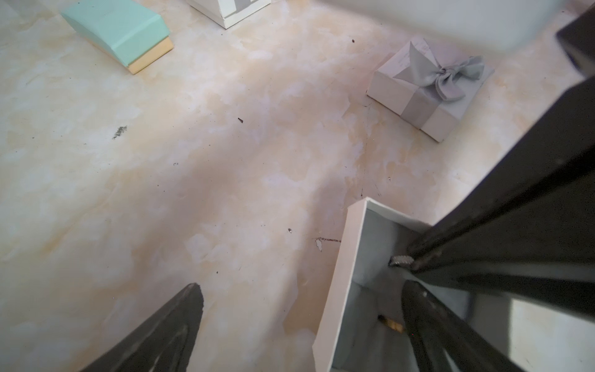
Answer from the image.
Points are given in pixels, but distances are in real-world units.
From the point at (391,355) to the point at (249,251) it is 9.1 cm.
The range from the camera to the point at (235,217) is 14.4 cm.
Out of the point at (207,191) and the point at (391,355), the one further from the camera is the point at (207,191).
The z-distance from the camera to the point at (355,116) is 18.6 cm.
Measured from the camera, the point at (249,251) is 13.5 cm away.
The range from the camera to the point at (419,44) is 18.8 cm.
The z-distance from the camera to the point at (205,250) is 13.4 cm.
